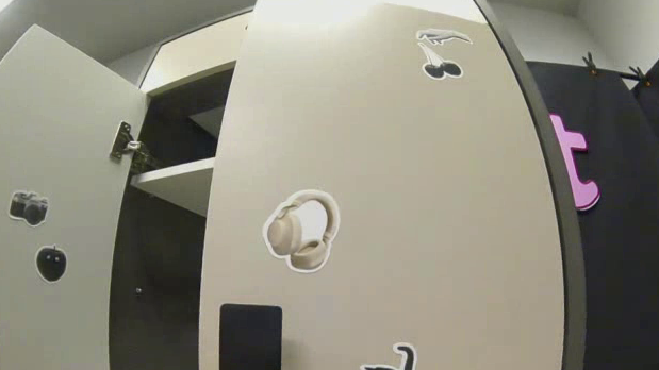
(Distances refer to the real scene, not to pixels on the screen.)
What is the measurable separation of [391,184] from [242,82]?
0.171 m

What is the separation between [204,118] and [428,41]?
41.5 centimetres

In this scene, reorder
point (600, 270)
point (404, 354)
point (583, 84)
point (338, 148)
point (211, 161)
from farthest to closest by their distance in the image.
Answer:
point (583, 84) > point (600, 270) > point (211, 161) > point (338, 148) > point (404, 354)

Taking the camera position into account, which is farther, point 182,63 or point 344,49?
point 182,63

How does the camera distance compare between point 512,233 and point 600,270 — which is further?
point 600,270

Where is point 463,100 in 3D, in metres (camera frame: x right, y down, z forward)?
(0.110, -0.084, 0.262)

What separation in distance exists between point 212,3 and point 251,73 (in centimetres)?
185.6

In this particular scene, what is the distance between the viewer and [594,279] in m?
0.519

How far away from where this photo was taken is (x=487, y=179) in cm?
23.1

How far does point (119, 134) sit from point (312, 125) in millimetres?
311

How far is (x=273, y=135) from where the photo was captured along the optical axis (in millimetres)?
265

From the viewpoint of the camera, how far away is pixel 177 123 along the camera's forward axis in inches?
21.03

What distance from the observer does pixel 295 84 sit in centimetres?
28.4

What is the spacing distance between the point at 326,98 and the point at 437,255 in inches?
6.49

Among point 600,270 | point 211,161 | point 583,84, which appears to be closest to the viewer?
point 211,161

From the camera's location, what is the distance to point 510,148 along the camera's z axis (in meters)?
0.239

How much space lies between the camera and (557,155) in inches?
9.04

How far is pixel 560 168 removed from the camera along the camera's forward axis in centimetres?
22.5

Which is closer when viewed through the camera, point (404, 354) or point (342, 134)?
point (404, 354)

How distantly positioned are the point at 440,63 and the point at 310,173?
0.553 ft

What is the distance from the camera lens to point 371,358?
190 millimetres

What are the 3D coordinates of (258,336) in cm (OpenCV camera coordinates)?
(-4.0, 9.4, 16.7)

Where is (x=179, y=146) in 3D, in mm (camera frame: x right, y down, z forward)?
(-253, -84, 539)
